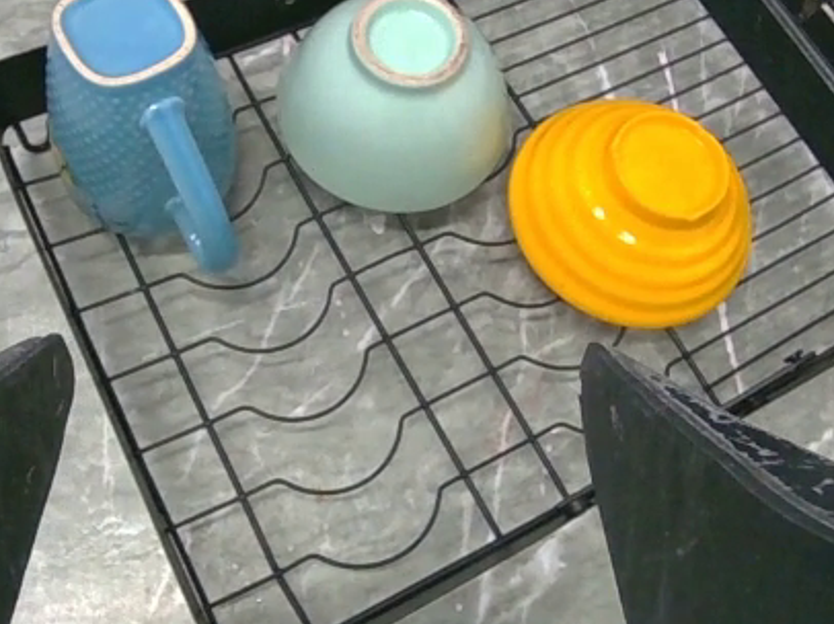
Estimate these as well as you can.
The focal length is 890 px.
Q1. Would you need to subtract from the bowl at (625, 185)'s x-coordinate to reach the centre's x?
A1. yes

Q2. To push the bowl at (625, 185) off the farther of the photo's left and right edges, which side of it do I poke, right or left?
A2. right

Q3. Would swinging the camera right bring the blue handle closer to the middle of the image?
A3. no

